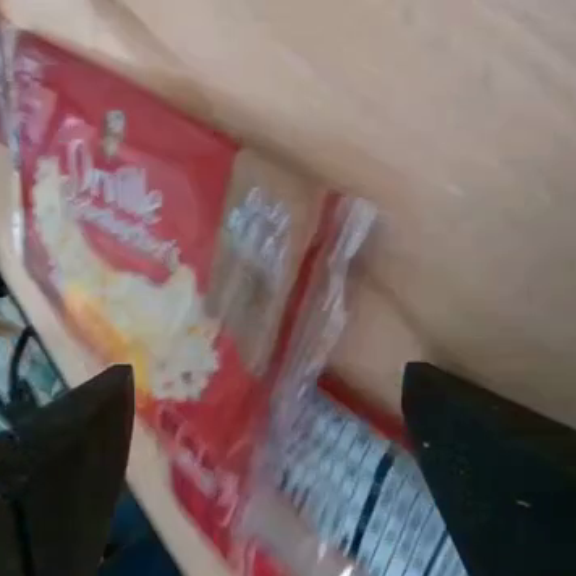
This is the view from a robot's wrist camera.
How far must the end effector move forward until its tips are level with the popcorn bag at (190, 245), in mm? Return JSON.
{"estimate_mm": 34}

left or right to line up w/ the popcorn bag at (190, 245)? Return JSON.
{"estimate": "left"}

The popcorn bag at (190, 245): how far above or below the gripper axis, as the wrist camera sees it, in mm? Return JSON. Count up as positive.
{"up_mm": 20}

